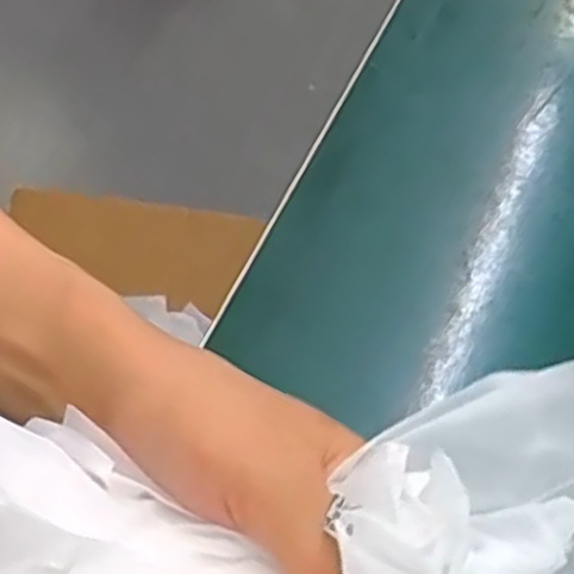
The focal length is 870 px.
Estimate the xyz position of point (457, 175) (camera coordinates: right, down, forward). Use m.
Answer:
(0.088, -0.056, 0.471)

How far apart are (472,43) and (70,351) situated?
38.3 centimetres

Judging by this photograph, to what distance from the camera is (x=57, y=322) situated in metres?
0.244

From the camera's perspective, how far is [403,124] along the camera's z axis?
0.500 m

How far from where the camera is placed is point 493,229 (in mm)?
445

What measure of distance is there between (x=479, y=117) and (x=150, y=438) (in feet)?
1.126

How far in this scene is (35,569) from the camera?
172mm

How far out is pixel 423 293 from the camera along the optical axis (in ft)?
1.374

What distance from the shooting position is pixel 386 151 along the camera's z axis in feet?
1.604

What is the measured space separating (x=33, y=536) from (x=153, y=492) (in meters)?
0.046

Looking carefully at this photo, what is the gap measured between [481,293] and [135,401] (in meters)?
0.241

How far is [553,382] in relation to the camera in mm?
210

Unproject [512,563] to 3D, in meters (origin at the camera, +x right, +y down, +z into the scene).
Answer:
(0.051, 0.062, 0.196)

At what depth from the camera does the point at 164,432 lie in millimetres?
214

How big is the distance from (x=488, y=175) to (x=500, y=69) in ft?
0.297

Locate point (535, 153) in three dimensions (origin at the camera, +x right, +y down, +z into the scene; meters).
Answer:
(0.129, -0.068, 0.480)

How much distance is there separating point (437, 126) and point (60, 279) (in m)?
0.297

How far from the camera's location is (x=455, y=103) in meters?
0.510
